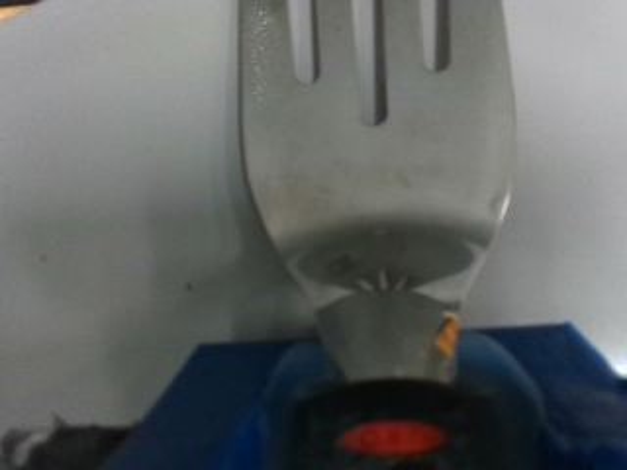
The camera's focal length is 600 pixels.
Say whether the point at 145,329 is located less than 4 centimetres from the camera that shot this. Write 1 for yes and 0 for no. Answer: 0
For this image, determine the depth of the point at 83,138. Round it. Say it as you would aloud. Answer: ten centimetres
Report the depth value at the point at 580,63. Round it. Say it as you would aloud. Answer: ten centimetres
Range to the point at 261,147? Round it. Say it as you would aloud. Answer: nine centimetres
